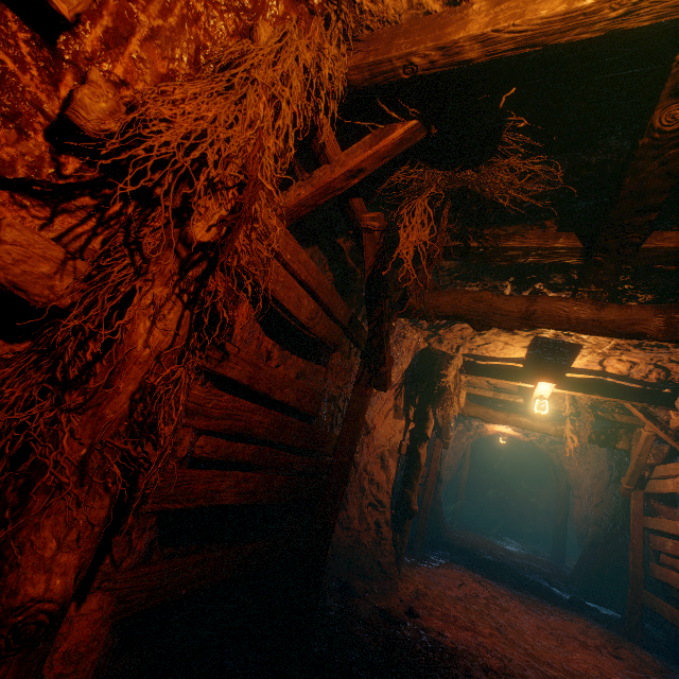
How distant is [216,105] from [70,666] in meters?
2.56

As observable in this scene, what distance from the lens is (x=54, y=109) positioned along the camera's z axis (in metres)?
1.36

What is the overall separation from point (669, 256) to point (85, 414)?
4.10 m

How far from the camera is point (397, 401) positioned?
6820mm

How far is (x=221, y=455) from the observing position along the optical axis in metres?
2.28

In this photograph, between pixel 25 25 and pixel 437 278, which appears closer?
pixel 25 25

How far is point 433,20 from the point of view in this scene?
192 centimetres

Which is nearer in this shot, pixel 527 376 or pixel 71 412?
pixel 71 412

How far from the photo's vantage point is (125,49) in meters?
1.47

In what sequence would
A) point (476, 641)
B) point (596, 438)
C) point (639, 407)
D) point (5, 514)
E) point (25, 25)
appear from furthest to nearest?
point (596, 438), point (639, 407), point (476, 641), point (25, 25), point (5, 514)

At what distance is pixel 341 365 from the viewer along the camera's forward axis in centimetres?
427

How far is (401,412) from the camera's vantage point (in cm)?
688

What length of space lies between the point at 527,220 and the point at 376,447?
4.33 m

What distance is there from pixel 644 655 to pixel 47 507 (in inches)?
365

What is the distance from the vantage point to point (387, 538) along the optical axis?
6.17m

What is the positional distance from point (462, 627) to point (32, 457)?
19.0 feet

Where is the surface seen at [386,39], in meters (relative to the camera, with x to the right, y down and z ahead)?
(0.28, -1.78, 2.02)

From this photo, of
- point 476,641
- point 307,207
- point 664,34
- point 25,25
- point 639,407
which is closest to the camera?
point 25,25

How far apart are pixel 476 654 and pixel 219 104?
5701 mm

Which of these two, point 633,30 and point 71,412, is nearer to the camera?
point 71,412

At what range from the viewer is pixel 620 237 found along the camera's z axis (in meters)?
2.62

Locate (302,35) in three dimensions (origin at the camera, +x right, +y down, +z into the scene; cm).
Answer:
(-20, -170, 190)

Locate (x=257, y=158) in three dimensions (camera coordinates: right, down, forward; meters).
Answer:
(-0.39, -0.86, 1.62)
